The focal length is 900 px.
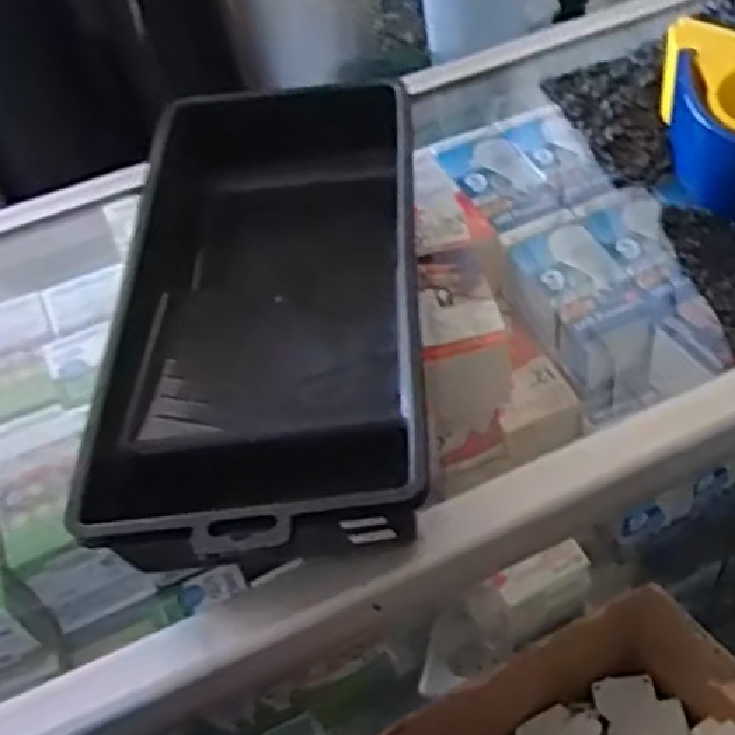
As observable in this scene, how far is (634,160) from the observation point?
604mm

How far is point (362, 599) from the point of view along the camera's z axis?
1.388 feet

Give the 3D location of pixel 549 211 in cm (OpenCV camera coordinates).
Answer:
(14.1, -11.8, 68.8)

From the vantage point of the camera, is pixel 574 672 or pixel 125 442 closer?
pixel 125 442

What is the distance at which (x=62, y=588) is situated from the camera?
0.573 metres

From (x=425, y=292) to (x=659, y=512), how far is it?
24.3cm

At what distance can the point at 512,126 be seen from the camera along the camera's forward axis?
2.498 feet

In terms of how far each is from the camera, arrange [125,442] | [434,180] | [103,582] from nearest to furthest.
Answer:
[125,442]
[103,582]
[434,180]

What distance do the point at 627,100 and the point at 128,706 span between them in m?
0.513

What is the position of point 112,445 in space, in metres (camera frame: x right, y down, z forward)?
(-0.115, 0.037, 0.433)

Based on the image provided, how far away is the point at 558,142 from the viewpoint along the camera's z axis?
0.741 m

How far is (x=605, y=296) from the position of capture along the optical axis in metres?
0.617

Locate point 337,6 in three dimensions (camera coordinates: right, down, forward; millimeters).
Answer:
(-36, -534, 1423)

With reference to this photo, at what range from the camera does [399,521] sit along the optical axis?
39.8cm

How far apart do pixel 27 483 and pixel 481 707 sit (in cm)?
32.3

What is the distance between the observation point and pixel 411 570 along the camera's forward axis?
42.4 cm

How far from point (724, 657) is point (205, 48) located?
114.3 centimetres

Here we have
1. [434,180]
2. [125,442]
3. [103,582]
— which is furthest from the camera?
[434,180]

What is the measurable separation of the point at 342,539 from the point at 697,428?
0.198m

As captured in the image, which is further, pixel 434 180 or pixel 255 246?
pixel 434 180

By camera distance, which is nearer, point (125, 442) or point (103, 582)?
point (125, 442)

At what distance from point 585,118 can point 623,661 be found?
1.314 feet

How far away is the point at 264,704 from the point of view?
1.971 feet
